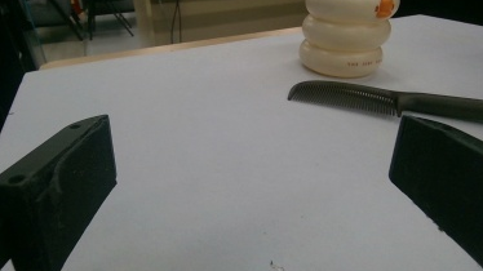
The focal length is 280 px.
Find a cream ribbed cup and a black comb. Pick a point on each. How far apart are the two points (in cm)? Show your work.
Cream ribbed cup: at (350, 27), depth ~ 31.1 cm
Black comb: at (389, 101), depth ~ 27.4 cm
Offset across the image ~ 8.7 cm
Depth offset = 31.1 - 27.4 = 3.7 cm
Straight-line distance = sqrt(offset across the image**2 + depth offset**2) = sqrt(8.7**2 + 3.7**2) = 9.5 cm
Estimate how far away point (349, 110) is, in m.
0.283
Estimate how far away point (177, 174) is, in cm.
20.6
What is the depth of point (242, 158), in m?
0.222
